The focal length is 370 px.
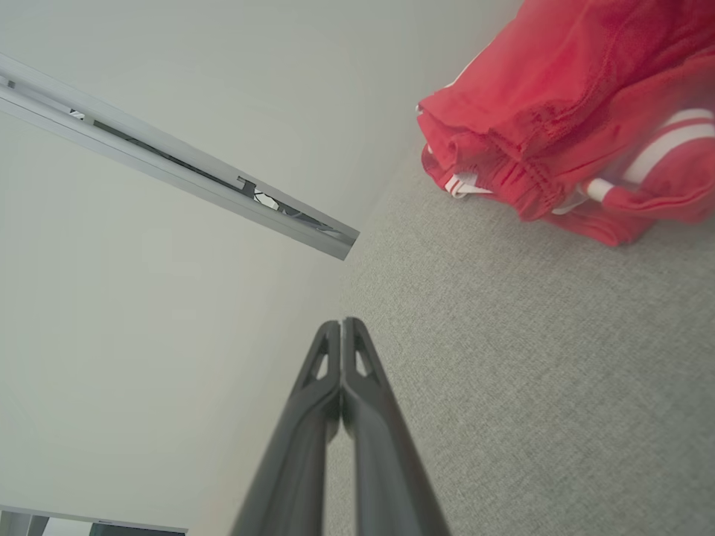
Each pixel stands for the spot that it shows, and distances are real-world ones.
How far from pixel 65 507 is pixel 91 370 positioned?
0.448m

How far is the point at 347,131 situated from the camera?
2.122ft

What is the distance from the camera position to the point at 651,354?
0.128m

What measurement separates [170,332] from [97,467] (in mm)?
428

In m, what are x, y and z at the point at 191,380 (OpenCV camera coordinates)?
(-0.371, 0.251, 0.802)

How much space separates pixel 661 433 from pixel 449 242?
0.492ft

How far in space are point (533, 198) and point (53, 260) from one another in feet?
2.547

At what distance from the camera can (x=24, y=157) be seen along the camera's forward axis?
549 mm

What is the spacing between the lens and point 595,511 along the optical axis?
0.409ft

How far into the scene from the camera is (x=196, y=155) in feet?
2.001

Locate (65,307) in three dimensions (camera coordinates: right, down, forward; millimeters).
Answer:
(-558, 75, 662)

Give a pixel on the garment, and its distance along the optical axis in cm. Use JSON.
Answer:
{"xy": [576, 126], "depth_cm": 14.7}

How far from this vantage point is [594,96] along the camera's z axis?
0.140m

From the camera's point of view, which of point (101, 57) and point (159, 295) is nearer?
point (101, 57)

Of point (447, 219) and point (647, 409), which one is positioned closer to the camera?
point (647, 409)

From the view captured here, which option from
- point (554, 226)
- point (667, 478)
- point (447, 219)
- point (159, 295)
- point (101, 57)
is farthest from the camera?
point (159, 295)

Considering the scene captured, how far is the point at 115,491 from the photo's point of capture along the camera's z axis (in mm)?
877

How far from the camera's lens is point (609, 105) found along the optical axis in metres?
0.144
